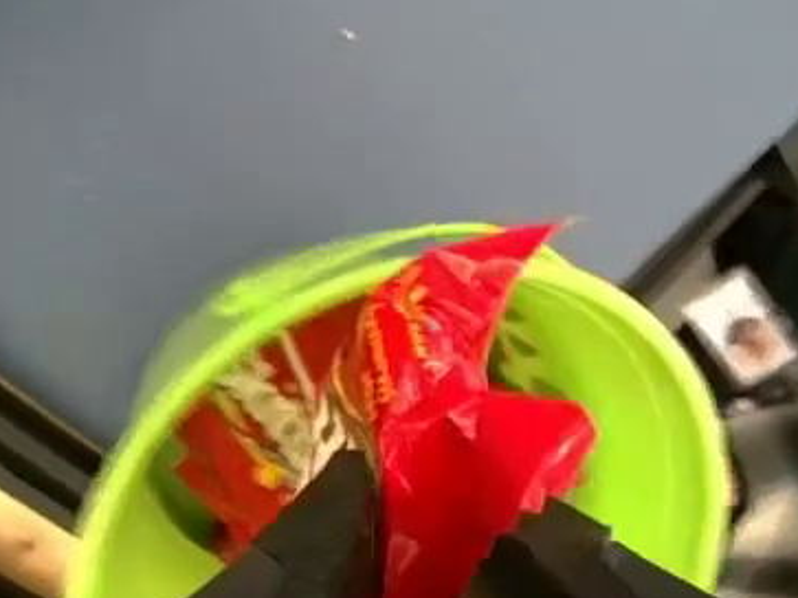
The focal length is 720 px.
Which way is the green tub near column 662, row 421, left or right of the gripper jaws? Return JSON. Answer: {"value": "right"}
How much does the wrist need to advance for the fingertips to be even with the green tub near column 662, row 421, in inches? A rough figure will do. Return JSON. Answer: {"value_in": 2}
